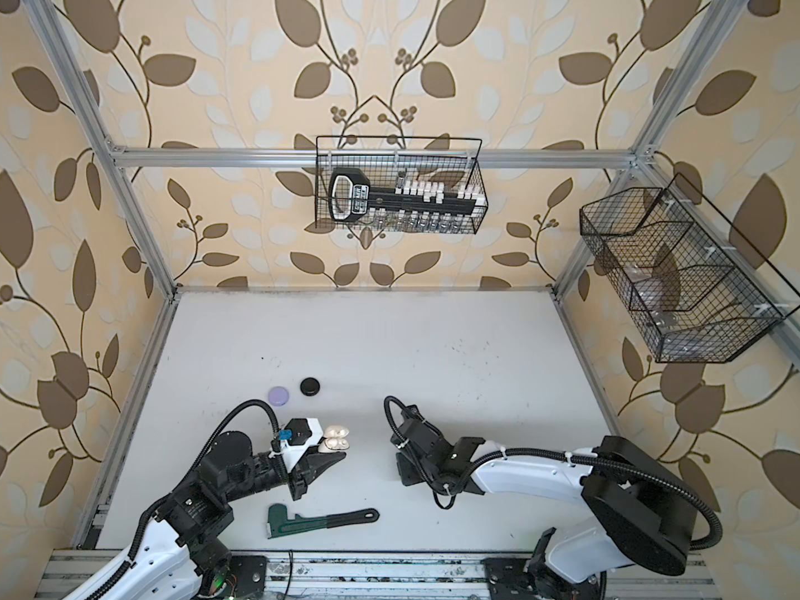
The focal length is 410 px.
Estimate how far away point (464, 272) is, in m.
1.213
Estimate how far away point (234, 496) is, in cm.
61.3
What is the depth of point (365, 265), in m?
1.199
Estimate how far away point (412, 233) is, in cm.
113.5
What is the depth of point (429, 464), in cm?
68.0
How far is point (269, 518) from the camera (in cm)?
80.6
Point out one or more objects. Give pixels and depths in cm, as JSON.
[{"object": "black round earbud case", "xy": [309, 386], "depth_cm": 100.3}, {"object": "purple earbud case", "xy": [278, 396], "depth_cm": 99.1}, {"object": "side wire basket", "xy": [672, 262], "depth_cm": 81.2}, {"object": "green pipe wrench", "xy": [278, 523], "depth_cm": 80.1}]
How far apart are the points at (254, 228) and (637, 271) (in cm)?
88.6
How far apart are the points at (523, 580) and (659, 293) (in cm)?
60.8
